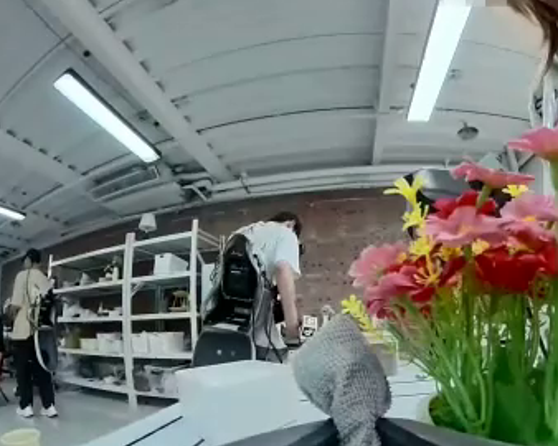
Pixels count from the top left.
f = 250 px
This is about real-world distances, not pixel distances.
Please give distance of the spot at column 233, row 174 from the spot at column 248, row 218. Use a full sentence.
The straight-line distance between the spot at column 233, row 174 and the spot at column 248, row 218 is 0.73m.
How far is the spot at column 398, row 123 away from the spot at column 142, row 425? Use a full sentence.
The Euclidean distance from the spot at column 398, row 123 to the spot at column 142, row 425 measures 3.04m.
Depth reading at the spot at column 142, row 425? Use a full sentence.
The distance between the lens and the spot at column 142, row 425 is 0.28m.
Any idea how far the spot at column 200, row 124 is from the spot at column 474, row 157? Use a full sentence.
The real-world distance between the spot at column 200, row 124 and the spot at column 474, row 157 is approximately 3.37m.
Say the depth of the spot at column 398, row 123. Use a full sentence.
The z-distance from the camera to the spot at column 398, row 123 is 2.55m.
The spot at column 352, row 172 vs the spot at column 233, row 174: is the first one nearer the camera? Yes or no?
yes
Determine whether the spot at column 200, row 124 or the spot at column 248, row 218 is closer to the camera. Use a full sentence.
Comparing the spot at column 200, row 124 with the spot at column 248, row 218, the nearer to the camera is the spot at column 200, row 124.
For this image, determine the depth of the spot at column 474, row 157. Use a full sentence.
From the look of it, the spot at column 474, row 157 is 2.77m from the camera.
